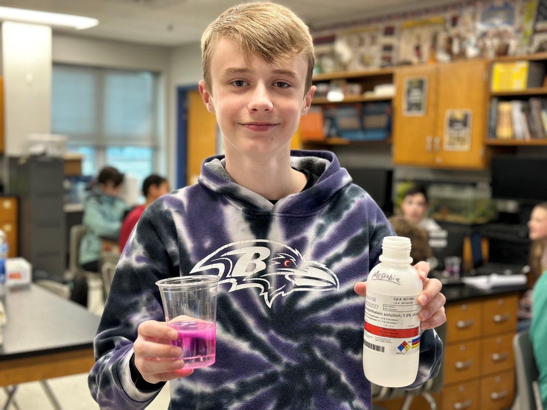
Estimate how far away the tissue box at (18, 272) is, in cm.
298.4
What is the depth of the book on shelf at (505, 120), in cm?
514.8
